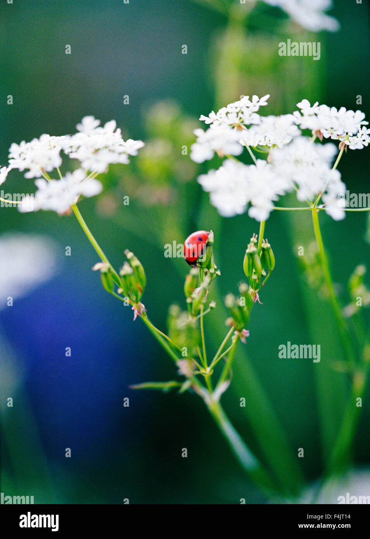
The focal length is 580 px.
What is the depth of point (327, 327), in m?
0.172
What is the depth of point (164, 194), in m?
0.172
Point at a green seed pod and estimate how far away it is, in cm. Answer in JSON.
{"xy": [137, 269], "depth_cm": 11.5}
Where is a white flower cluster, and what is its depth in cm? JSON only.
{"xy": [76, 148], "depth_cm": 12.3}
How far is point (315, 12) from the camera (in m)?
0.174
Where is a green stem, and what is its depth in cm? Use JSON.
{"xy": [332, 295], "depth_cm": 12.7}
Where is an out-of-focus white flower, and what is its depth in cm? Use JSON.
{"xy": [244, 188], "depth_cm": 10.6}
